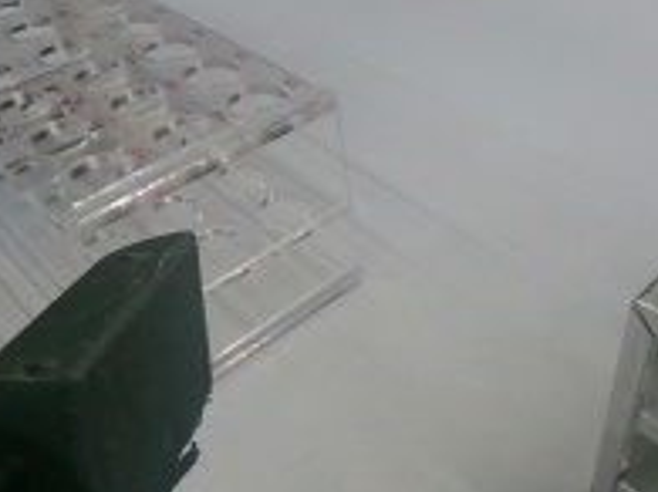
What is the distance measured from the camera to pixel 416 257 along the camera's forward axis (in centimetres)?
25.5

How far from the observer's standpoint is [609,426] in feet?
0.524

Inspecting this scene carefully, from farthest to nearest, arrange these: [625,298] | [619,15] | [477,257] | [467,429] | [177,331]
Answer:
[619,15] > [477,257] > [625,298] > [467,429] > [177,331]

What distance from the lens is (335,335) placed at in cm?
23.3

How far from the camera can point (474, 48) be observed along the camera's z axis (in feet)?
1.182

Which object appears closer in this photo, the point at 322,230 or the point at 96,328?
the point at 96,328

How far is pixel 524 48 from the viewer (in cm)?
35.7

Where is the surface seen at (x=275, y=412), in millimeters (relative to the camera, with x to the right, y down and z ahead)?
(-15, 49, 214)

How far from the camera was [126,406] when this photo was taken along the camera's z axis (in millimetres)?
78

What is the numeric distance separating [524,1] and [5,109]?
0.913ft

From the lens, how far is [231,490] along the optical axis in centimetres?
19.7

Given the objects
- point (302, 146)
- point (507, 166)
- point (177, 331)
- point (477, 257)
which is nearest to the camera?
point (177, 331)

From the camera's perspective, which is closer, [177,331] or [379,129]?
[177,331]

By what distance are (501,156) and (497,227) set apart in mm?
43

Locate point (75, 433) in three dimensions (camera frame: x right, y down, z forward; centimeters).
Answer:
(-2.3, 1.7, 7.0)

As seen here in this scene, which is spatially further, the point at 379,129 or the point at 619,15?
the point at 619,15

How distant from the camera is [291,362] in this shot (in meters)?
0.227

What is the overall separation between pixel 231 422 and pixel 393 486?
0.170 feet

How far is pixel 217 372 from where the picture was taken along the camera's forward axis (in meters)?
0.226

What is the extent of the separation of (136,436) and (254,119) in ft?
0.417

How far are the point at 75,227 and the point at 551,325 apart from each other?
0.459 feet

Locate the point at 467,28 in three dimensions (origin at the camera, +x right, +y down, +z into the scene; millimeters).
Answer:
(72, -112, 377)

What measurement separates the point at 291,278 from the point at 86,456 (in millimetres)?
182
